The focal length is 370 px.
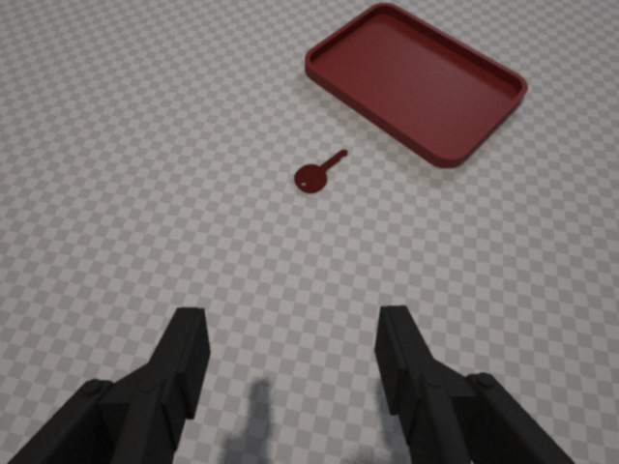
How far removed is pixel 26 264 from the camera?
0.277m

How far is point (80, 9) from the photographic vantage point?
1.332 ft

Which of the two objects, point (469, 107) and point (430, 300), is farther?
point (469, 107)

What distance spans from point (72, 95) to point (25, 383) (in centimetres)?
25.4

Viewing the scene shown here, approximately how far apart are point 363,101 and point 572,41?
238 millimetres

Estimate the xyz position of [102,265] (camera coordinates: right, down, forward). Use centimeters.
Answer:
(-15.3, 2.5, 27.7)

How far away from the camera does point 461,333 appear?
0.254m

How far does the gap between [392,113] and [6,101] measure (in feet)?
1.168

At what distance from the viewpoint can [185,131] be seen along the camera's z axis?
13.03 inches

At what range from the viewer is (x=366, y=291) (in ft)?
0.875

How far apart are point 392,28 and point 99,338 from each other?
38.5 cm

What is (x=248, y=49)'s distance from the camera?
37.7cm

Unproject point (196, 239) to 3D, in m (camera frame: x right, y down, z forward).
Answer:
(-0.086, 0.006, 0.285)

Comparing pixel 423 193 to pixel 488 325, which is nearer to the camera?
pixel 488 325

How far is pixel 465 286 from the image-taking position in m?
0.268

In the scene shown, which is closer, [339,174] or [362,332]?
[362,332]

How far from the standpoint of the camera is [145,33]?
38.8cm
